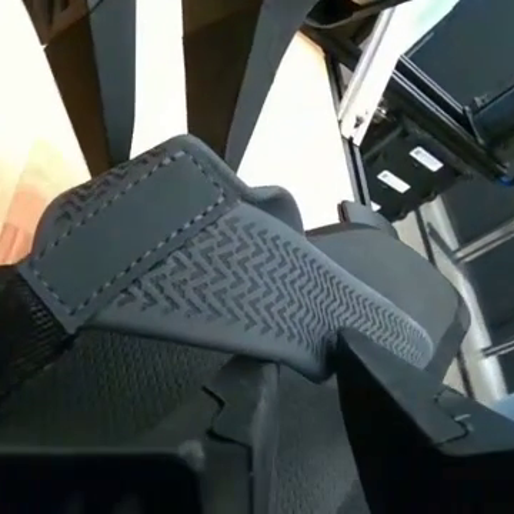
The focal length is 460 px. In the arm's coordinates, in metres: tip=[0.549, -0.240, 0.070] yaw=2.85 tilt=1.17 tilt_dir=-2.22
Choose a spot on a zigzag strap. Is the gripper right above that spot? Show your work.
Zigzag strap: at (230, 271)
Going straight down, the gripper lands at: (303, 342)
Error right in the picture ≈ -0.031 m
Error up in the picture ≈ -0.003 m
Picture right, in the arm's axes = (cos(yaw), sin(yaw)) = (cos(2.85), sin(2.85)) = (-0.958, 0.287)
Picture up, in the arm's axes = (-sin(yaw), cos(yaw)) = (-0.287, -0.958)
Move = error right × picture right + error up × picture up = -0.031 × (-0.958, 0.287) + (-0.003) × (-0.287, -0.958) = (0.031, -0.006) m
Goal = tip + move = (0.549, -0.240) + (0.031, -0.006) = (0.580, -0.246) m
Length of the move = √(0.031² + (-0.006)²) = 0.032 m
Lined up (within 0.02 m)? 0.032 ≥ 0.02, so no
